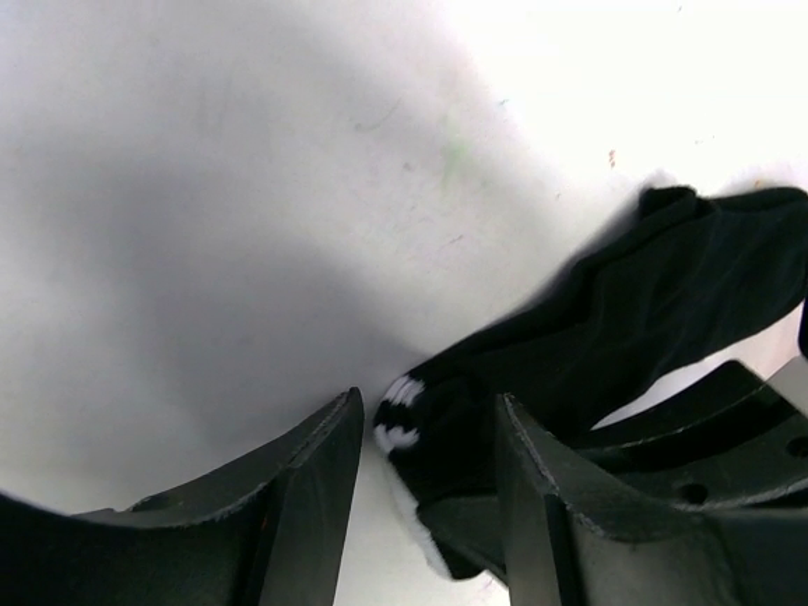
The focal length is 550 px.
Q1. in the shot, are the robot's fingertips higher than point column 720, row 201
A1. No.

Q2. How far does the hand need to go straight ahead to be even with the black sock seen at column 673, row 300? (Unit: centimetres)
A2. 6.8 centimetres.

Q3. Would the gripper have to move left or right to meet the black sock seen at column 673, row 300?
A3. Right.

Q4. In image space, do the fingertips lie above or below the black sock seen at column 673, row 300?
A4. Below.

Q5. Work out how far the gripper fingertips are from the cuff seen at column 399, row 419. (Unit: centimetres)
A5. 1.1 centimetres.

